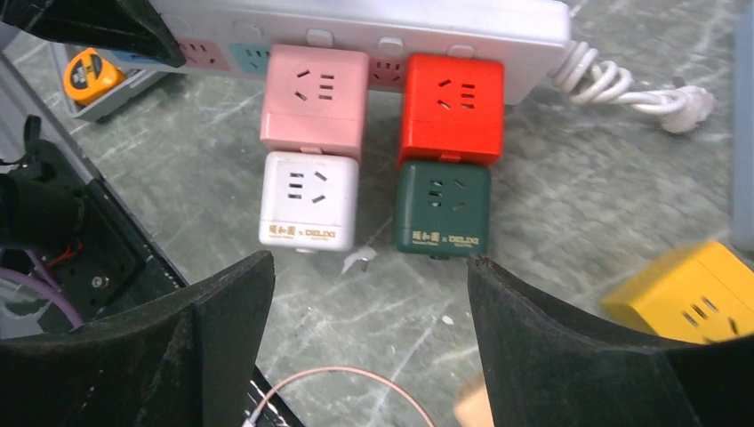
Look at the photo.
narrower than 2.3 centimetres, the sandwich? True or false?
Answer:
The camera can't see the sandwich from here.
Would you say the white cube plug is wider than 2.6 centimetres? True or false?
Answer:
True
